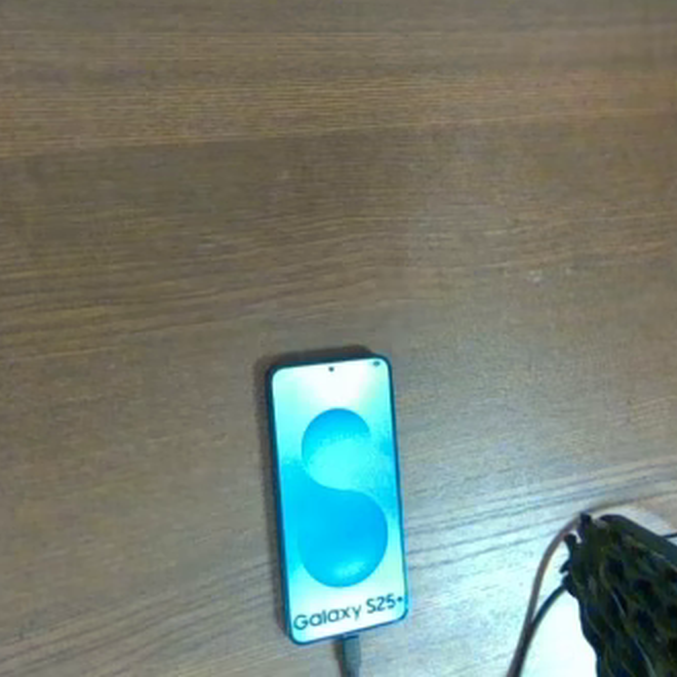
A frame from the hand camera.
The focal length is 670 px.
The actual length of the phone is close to 6.1 inches.
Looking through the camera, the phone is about 14.9 inches away.
